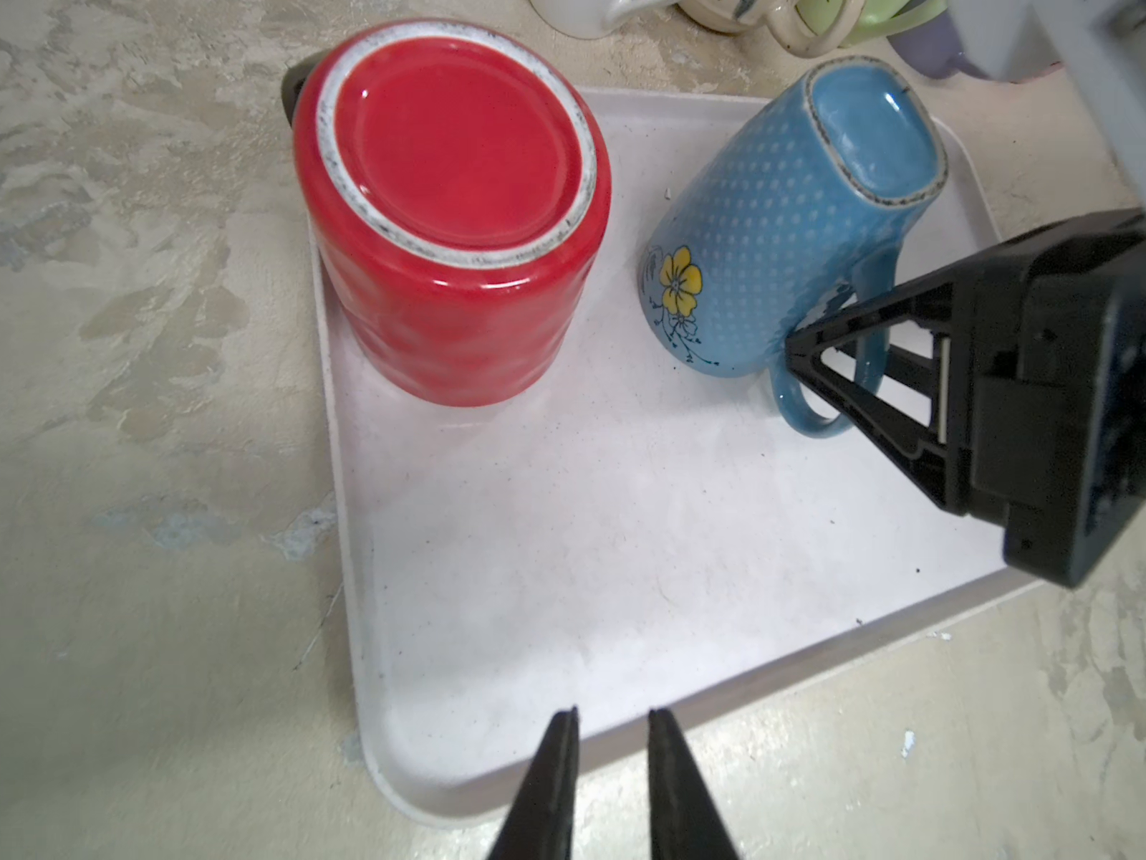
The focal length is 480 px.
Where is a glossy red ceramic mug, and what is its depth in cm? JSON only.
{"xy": [449, 145], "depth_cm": 11.9}
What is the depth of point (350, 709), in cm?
16.0
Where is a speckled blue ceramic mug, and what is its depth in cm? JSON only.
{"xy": [783, 231], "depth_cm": 15.7}
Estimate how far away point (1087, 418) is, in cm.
10.8
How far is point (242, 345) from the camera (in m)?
0.170
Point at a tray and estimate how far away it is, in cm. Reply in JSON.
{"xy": [539, 593], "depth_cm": 17.9}
